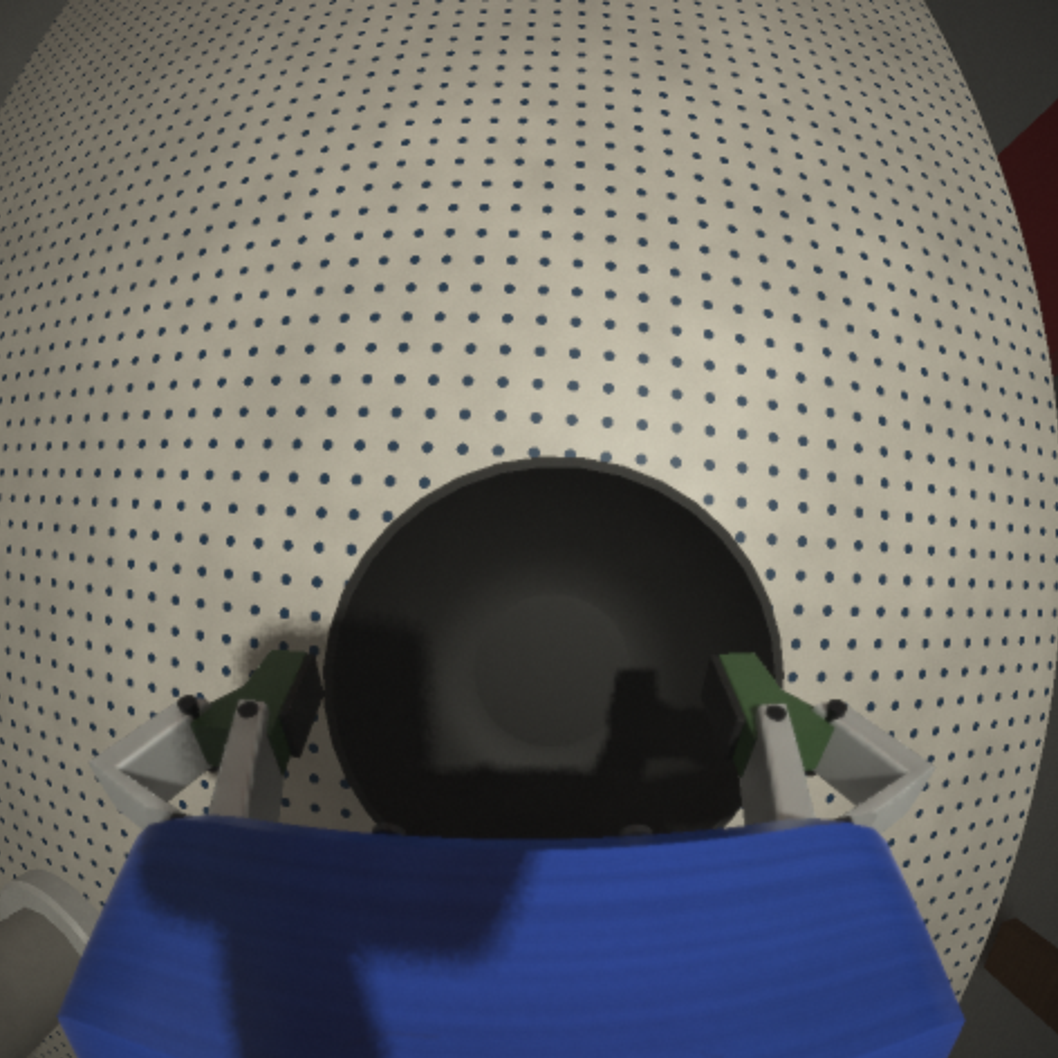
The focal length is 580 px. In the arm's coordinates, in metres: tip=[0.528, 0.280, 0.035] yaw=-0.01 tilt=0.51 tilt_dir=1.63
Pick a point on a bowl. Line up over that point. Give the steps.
Bowl: pixel (543, 657)
Spot straight below the gripper: (520, 641)
Error right in the picture ≈ 0.008 m
Error up in the picture ≈ -0.006 m
Picture right, in the arm's axes = (cos(yaw), sin(yaw)) = (cos(-0.01), sin(-0.01)) = (1.000, -0.010)
Picture up, in the arm's axes = (-sin(yaw), cos(yaw)) = (0.010, 1.000)
Move = error right * picture right + error up * picture up = 0.008 * (1.000, -0.010) + (-0.006) * (0.010, 1.000) = (0.008, -0.006) m
New position = tip + move = (0.528, 0.280) + (0.008, -0.006) = (0.536, 0.274) m
Distance to move = sqrt(0.008^2 + (-0.006)^2) = 0.010 m
Lined up already (within 0.02 m)? 0.010 < 0.02, so yes
